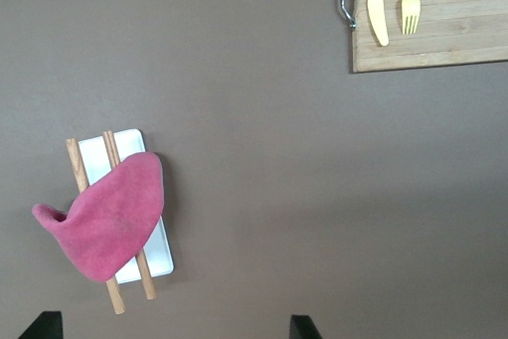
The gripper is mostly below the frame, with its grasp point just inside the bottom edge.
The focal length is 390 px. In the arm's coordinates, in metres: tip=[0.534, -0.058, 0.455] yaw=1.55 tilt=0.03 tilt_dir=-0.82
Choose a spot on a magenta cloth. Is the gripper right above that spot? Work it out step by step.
Magenta cloth: at (114, 220)
Spot straight below the gripper: (201, 198)
Offset right in the image ≈ -0.108 m
Offset up in the image ≈ -0.009 m
Image right, in the arm's axes = (cos(yaw), sin(yaw)) = (cos(1.55), sin(1.55)) = (0.021, 1.000)
Image up, in the arm's axes = (-sin(yaw), cos(yaw)) = (-1.000, 0.021)
Move = offset right × image right + offset up × image up = -0.108 × (0.021, 1.000) + (-0.009) × (-1.000, 0.021) = (0.007, -0.108) m
Target = tip + move = (0.534, -0.058) + (0.007, -0.108) = (0.541, -0.166) m
Length of the move = √(0.007² + (-0.108)²) = 0.108 m
Lined up (within 0.02 m)? 0.108 ≥ 0.02, so no
